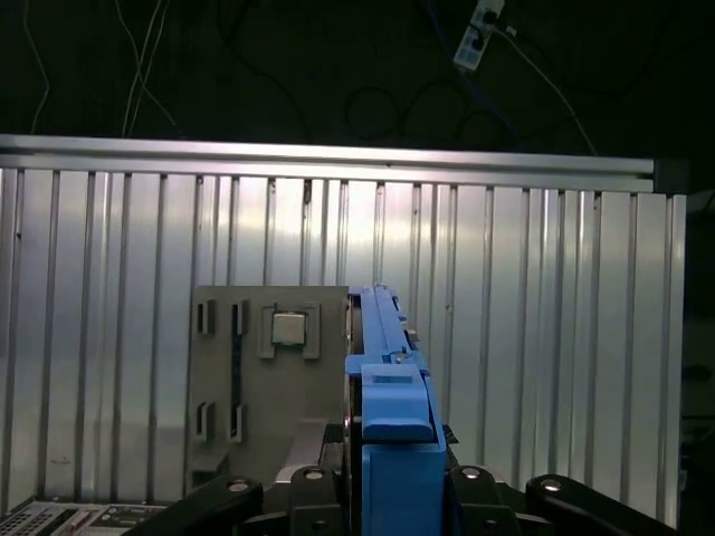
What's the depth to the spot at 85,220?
Roughly 0.485 metres from the viewpoint.
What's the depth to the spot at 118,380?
Roughly 0.482 metres from the viewpoint.
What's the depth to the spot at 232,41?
Roughly 1.336 metres from the viewpoint.
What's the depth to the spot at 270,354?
Roughly 0.465 metres from the viewpoint.
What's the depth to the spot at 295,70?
Roughly 1.332 metres from the viewpoint.
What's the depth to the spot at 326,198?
Roughly 0.488 metres from the viewpoint.
